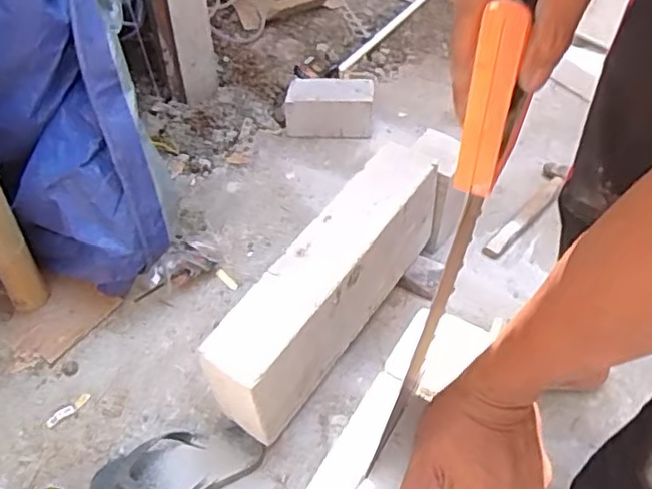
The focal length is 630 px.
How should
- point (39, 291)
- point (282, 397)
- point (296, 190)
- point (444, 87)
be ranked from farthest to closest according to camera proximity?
point (444, 87), point (296, 190), point (39, 291), point (282, 397)

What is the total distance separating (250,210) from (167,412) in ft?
1.493

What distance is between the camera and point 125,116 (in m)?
0.961

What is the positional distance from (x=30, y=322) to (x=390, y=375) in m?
0.835

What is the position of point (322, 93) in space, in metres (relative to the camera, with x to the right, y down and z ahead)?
(-0.007, -0.332, 1.378)

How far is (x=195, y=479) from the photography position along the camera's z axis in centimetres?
91.7

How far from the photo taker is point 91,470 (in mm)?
942

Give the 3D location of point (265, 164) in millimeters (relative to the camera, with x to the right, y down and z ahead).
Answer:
(-133, -176, 1382)

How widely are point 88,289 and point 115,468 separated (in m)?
0.349

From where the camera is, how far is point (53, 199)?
97.9cm

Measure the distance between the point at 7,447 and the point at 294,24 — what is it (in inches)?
48.80

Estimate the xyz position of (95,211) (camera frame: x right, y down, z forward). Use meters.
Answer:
(-0.373, -0.053, 1.005)

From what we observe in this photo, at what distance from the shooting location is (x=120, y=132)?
0.966 m

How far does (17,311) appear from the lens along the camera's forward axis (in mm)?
1111

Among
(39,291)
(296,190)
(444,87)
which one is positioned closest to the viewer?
(39,291)

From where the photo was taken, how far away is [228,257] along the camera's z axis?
47.40 inches

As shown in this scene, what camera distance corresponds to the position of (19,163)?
100.8cm

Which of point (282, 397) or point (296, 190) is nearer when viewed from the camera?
point (282, 397)

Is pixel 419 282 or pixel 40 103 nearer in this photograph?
pixel 40 103

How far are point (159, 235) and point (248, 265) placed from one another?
0.695ft

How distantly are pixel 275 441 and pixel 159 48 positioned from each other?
90.8 centimetres

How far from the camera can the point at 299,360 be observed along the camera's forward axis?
90.2cm
